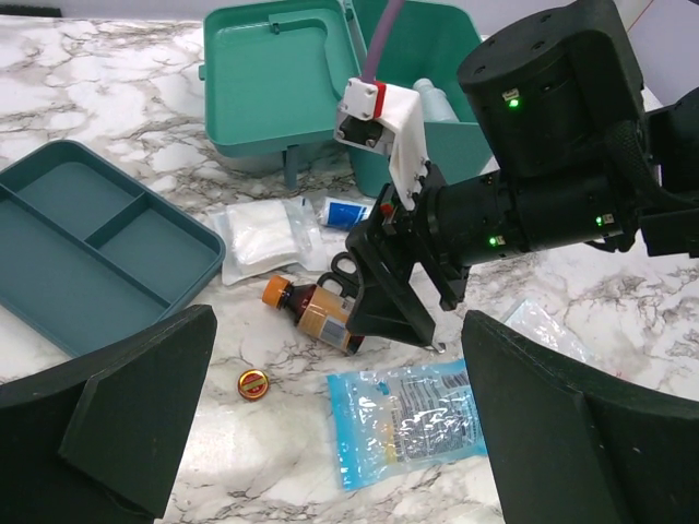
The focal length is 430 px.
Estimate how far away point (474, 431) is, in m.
0.382
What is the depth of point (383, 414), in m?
0.372
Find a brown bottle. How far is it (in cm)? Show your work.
Position in the image: (321, 311)
Opposite edges: (305, 332), (326, 289)
Apparent size = √((326 - 305)² + (332 - 289)²) = 48 px
Physical size ≈ 4.2 cm
Depth = focal length × physical size / apparent size = 430 × 4.2 / 48 = 37.6 cm
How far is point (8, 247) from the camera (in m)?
0.386
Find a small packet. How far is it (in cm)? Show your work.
Position in the image: (404, 419)
Opposite edges: (400, 368), (414, 469)
Apparent size = √((414 - 400)² + (469 - 368)²) = 102 px
Physical size ≈ 8.7 cm
Depth = focal length × physical size / apparent size = 430 × 8.7 / 102 = 36.7 cm
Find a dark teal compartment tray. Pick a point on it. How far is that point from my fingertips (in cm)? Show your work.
Where the fingertips would meet: pixel (334, 321), depth ≈ 14.9 cm
Dark teal compartment tray: pixel (103, 259), depth ≈ 38.6 cm
Ahead = object depth - fingertip depth = 38.6 - 14.9 = 23.7 cm
Right of the fingertips ≈ -22.1 cm
Down from the fingertips ≈ -2.6 cm
Total distance = √(ahead² + right² + down²) = √(23.7² + (-22.1)² + (-2.6)²) = 32.5 cm
